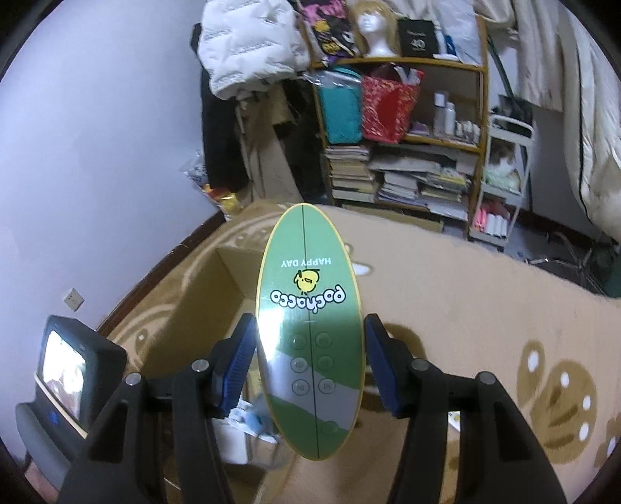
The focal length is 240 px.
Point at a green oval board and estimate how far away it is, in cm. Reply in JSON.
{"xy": [309, 314], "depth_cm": 11.1}
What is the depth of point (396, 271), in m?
0.34
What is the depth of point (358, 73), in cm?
69.5
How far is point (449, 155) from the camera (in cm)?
79.8
